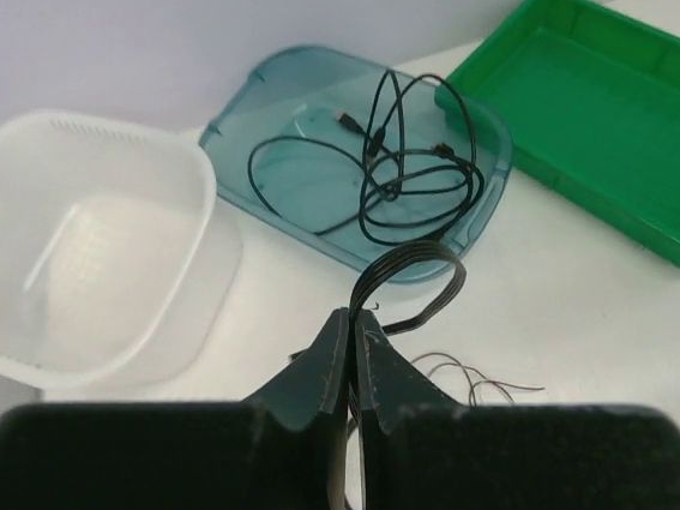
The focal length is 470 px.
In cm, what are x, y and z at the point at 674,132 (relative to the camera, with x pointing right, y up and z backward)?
(42.4, 15.5, -57.7)

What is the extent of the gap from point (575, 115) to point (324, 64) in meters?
0.344

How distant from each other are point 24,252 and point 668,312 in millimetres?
807

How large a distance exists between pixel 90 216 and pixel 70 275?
0.091 meters

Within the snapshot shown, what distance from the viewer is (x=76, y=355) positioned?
0.611 metres

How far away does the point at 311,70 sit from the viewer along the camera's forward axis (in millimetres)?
656

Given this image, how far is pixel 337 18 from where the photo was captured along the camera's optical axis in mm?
621

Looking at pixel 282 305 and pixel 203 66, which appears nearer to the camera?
pixel 282 305

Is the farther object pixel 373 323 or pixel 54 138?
pixel 54 138

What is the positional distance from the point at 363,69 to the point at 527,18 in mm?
244

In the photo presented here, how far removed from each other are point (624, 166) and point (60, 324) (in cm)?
75.9

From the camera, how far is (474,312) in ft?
1.752

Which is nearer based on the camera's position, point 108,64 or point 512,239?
point 512,239

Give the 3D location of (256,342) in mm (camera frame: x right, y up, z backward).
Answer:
(-101, -106, -571)

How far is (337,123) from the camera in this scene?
0.678 metres

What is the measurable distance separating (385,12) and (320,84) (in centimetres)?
12.7

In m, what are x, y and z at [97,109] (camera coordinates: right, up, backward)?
(-0.337, 0.202, -0.667)

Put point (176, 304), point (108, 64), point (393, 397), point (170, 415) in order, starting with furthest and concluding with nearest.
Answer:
point (108, 64), point (176, 304), point (393, 397), point (170, 415)

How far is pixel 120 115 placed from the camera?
2.252ft

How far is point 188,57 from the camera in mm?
624

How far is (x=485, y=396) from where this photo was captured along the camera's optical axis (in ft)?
1.624

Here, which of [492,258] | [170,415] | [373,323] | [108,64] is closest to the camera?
[170,415]

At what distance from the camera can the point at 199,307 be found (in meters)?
0.535
